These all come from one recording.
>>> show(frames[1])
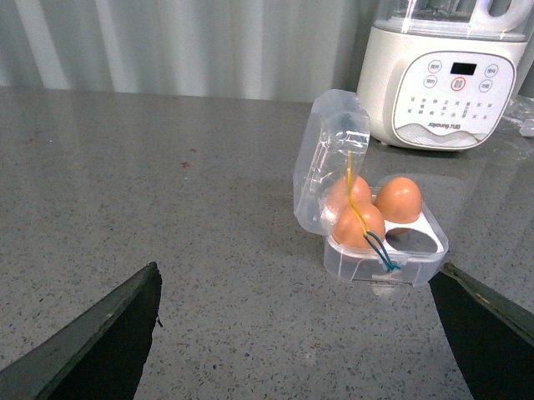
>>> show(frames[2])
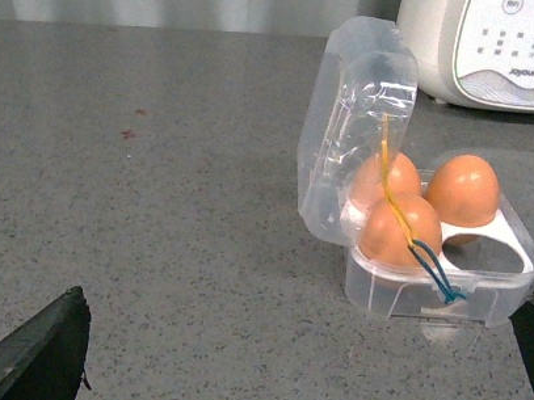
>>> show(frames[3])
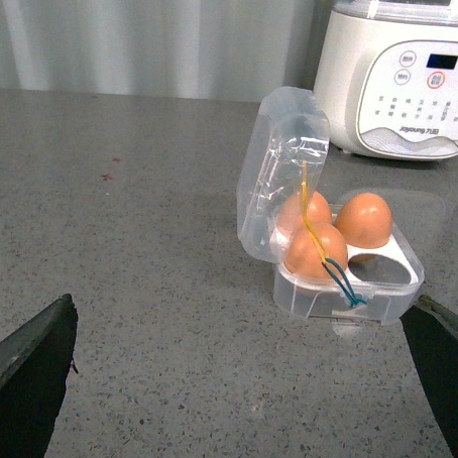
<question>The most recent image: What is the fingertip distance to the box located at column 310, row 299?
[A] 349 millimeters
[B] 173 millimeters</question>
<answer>B</answer>
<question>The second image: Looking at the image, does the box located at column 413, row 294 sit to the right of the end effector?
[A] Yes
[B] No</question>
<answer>A</answer>
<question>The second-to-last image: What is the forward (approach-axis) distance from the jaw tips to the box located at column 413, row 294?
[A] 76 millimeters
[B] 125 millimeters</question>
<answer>B</answer>
